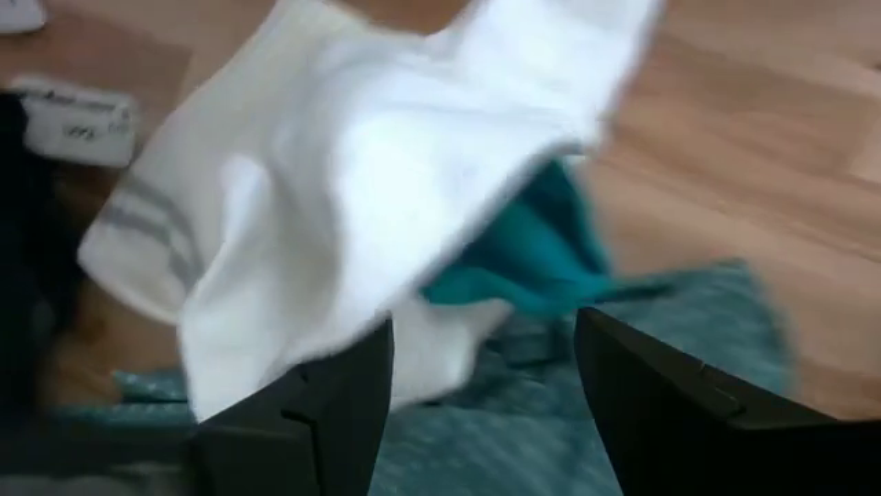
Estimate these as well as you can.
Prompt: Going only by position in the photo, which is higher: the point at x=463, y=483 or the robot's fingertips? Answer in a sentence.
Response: In the photo, the robot's fingertips appear higher than the point at x=463, y=483.

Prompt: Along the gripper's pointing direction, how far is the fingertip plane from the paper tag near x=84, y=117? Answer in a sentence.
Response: Projected onto the approach axis, the distance from the fingertips to the paper tag near x=84, y=117 comes to 14.9 cm.

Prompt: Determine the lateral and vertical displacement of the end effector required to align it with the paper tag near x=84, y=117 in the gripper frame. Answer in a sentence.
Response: To point right at the paper tag near x=84, y=117, I need to shift 20.5 cm to the left and 3.8 cm up.

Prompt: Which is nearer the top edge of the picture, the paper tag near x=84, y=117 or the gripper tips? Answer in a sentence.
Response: The paper tag near x=84, y=117 is nearer the top of the picture than the gripper tips.

